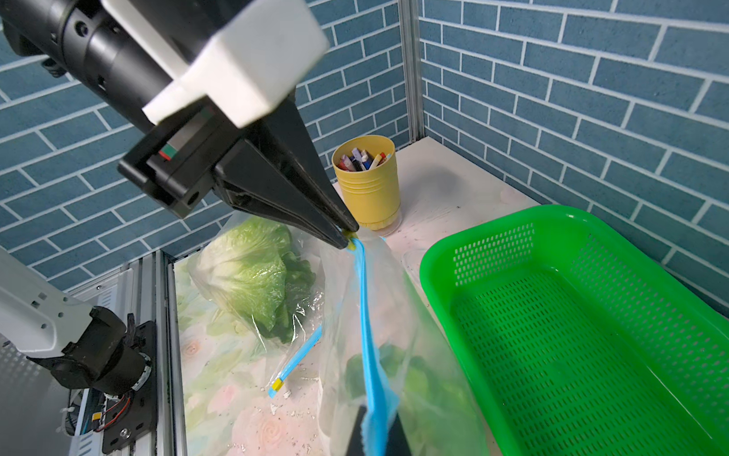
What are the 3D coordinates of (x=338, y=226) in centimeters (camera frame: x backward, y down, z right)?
(-18.5, 0.0, -1.5)

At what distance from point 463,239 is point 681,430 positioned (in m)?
0.309

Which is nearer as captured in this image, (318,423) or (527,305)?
(318,423)

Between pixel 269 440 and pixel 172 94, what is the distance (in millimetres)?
421

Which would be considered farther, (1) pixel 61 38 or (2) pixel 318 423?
(2) pixel 318 423

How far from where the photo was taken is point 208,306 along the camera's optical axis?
0.575 meters

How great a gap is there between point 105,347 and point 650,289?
0.710 metres

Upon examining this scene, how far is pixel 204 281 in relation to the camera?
0.511 metres

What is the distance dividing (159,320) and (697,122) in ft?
2.823

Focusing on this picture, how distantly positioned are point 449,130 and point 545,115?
26.9 centimetres

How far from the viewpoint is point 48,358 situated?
0.375 metres

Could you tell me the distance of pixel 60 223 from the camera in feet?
1.967

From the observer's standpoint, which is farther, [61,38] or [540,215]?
[540,215]

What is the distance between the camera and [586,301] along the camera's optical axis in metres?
0.439

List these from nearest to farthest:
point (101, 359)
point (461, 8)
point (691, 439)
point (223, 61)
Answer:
1. point (223, 61)
2. point (691, 439)
3. point (101, 359)
4. point (461, 8)

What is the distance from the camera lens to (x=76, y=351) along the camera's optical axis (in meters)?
0.383

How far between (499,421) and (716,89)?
41.9 centimetres

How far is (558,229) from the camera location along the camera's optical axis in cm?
44.7

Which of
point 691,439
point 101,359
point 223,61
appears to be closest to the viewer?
point 223,61

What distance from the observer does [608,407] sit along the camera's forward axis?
0.346 m

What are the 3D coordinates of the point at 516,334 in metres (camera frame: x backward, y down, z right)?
(-0.425, 0.144, 0.220)

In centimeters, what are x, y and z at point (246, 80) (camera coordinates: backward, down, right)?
(-8.5, -3.8, -3.2)

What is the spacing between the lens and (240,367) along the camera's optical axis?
474mm
